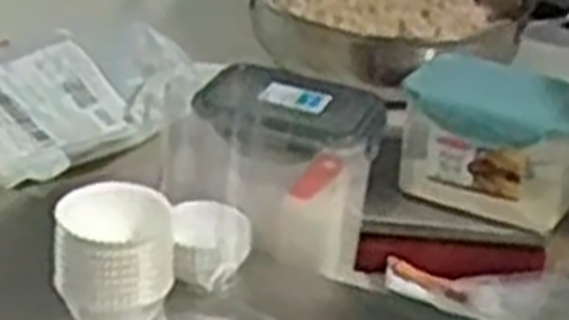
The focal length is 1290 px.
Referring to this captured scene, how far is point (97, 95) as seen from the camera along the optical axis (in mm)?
1081

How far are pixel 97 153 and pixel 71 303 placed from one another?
244mm

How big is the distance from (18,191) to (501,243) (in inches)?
14.40

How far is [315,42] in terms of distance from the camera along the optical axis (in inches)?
49.15

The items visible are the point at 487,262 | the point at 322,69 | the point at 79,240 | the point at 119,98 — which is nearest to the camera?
the point at 79,240

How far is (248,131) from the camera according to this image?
33.97 inches

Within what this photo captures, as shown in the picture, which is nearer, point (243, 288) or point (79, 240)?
point (79, 240)

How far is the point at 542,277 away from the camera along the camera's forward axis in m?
0.974

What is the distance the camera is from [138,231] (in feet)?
2.727

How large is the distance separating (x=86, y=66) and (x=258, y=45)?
271 mm

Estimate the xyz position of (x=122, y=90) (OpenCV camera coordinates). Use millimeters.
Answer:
(-138, -59, 1111)

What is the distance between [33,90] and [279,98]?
0.241 m

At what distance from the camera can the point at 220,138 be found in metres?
0.875

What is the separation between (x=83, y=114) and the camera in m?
1.059

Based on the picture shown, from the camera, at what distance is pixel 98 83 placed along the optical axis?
3.568ft

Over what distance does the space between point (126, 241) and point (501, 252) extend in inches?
12.22

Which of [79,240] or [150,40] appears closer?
[79,240]

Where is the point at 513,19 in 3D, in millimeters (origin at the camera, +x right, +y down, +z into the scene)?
(247, -152, 1393)

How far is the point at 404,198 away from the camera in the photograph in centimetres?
100.6

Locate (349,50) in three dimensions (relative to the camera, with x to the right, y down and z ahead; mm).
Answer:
(63, -105, 1250)

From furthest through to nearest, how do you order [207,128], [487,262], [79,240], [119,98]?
[119,98]
[487,262]
[207,128]
[79,240]

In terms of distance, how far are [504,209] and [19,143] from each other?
372 millimetres

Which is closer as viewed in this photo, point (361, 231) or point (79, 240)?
point (79, 240)
